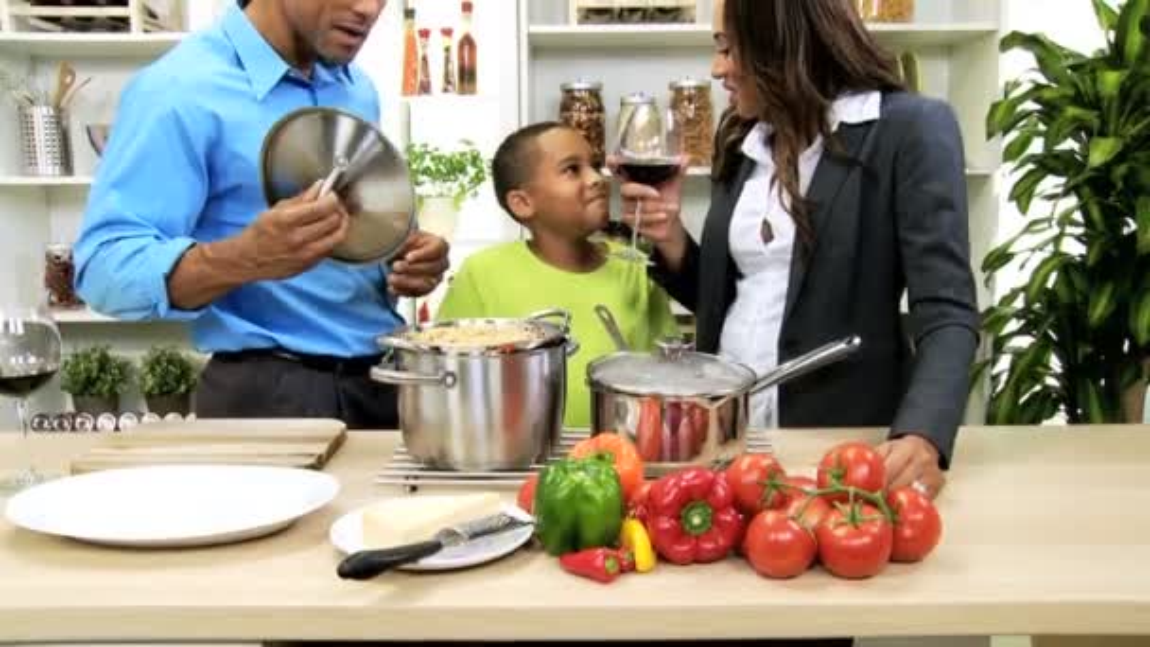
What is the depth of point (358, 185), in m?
1.368
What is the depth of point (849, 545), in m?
0.943
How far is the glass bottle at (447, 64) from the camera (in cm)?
302.1
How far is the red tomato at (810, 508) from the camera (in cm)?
98.3
